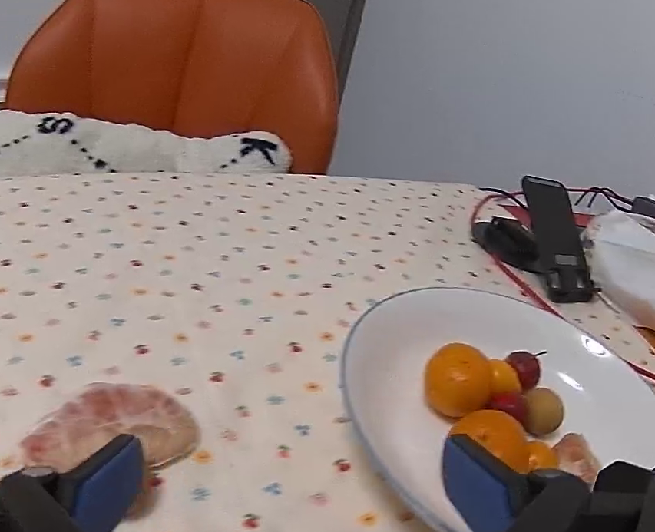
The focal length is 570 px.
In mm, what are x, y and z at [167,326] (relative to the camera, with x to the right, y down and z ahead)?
(-92, 34, 317)

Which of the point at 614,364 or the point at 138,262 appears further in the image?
the point at 138,262

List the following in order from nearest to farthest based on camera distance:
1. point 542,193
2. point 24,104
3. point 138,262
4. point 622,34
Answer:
point 138,262
point 542,193
point 24,104
point 622,34

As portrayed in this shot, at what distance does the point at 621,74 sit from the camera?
3.115ft

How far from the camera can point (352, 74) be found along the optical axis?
1.802 m

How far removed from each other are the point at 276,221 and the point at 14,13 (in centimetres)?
134.7

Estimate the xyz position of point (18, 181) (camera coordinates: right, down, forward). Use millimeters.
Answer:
(-257, -75, 428)

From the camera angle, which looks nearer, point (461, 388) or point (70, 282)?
point (461, 388)

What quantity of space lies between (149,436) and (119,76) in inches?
26.32

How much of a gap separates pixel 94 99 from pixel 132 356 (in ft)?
1.955

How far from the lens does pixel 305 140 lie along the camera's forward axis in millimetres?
734

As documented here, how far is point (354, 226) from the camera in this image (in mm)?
491

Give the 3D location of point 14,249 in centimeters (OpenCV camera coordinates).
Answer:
(-21.0, -1.4, 34.5)

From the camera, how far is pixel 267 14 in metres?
0.759

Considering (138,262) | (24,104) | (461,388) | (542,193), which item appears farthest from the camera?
(24,104)

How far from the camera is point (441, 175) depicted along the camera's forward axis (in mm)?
1444

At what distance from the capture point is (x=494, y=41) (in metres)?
1.244

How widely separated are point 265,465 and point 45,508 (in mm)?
178

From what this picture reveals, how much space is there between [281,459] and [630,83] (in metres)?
1.008

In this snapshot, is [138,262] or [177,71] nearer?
[138,262]

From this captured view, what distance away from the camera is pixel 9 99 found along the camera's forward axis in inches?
27.05

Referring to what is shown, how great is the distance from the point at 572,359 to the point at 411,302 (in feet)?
0.374

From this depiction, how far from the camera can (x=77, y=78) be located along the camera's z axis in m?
0.728
